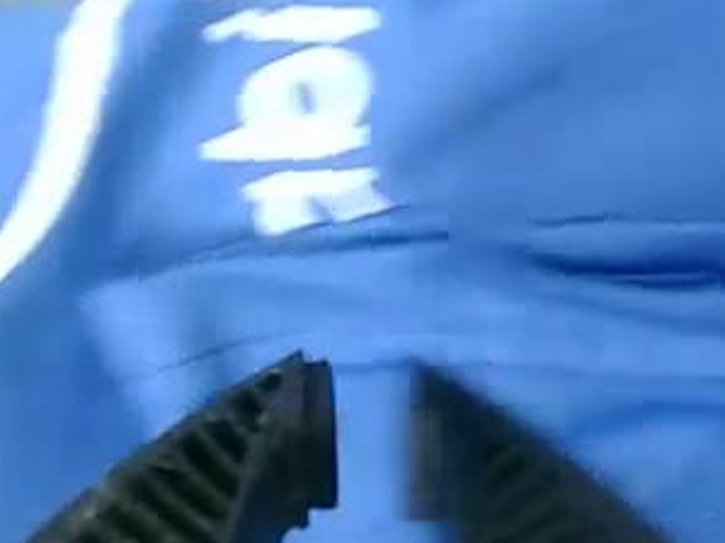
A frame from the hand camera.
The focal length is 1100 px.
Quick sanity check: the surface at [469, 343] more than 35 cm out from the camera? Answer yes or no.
No
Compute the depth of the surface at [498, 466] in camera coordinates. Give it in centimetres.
~11.3 cm
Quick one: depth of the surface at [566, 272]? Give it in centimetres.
~14.3 cm
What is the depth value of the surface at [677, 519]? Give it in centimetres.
~14.2 cm
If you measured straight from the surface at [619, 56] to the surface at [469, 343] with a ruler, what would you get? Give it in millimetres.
~42 mm
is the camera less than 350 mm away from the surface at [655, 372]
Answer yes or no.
Yes
